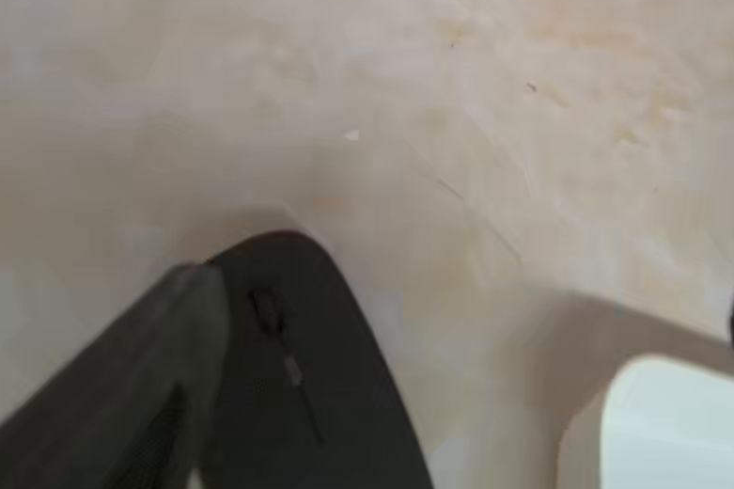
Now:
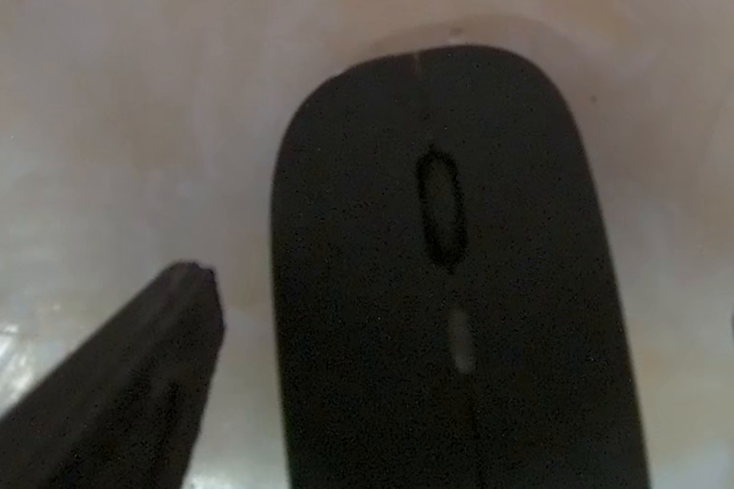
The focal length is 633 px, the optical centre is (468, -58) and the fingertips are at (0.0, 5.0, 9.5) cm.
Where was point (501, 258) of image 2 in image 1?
[306, 328]
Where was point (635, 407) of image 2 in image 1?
[405, 413]
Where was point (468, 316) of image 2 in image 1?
[294, 358]
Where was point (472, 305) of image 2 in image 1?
[295, 353]
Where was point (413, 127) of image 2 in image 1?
[245, 278]
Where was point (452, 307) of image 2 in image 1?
[284, 354]
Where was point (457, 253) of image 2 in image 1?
[280, 330]
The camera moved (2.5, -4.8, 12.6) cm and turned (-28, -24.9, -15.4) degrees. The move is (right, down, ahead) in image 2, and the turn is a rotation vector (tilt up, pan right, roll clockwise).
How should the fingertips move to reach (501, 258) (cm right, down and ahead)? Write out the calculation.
Match in image 1: (306, 328)
Lens distortion: small
Corrected for the turn = (306, 328) rotated by (28, 24.9, 15.4) degrees = (548, -39)
Parallax in y = -39 − 258 = -297 px
Pixels from centre = -39 − (-58) = 19 px
Depth = (focal length × move down − pixels from centre × move ahead) ÷ parallax = (633 × (-4.8) − 19 × 12.6) ÷ (-297) = (-3038.4 − 239.4) ÷ (-297) = -3277.8 ÷ (-297) = 11.0 cm
Right of the camera ≈ 0.6 cm
Down from the camera ≈ 5.1 cm
Offset = (right, down, depth) − fingertips = (0.6, 5.1, 11.0) − (0.0, 5.0, 9.5) = (0.6, 0.1, 1.5) cm
If I closed now, would that point be between the fingertips? maybe
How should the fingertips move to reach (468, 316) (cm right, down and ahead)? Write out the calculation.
Match in image 1: (294, 358)
Lens distortion: small
Corrected for the turn = (294, 358) rotated by (28, 24.9, 15.4) degrees = (534, -21)
Parallax in y = -21 − 316 = -337 px
Pixels from centre = -21 − (-58) = 37 px
Depth = (focal length × move down − pixels from centre × move ahead) ÷ parallax = (633 × (-4.8) − 37 × 12.6) ÷ (-337) = (-3038.4 − 466.2) ÷ (-337) = -3504.6 ÷ (-337) = 10.4 cm
Right of the camera ≈ 0.0 cm
Down from the camera ≈ 5.8 cm
Offset = (right, down, depth) − fingertips = (0.0, 5.8, 10.4) − (0.0, 5.0, 9.5) = (0.0, 0.8, 0.9) cm
If I closed now, would that point be between the fingertips? maybe
